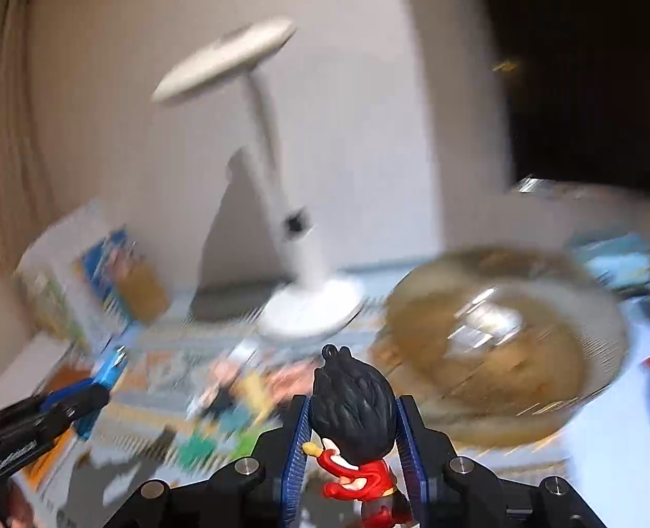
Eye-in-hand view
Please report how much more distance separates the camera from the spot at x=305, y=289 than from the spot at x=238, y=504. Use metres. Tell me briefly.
0.449 m, approximately.
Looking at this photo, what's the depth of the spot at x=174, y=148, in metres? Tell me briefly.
The camera is 0.538 m from the spot at x=174, y=148.
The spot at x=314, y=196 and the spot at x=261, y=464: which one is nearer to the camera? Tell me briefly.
The spot at x=261, y=464, I think.
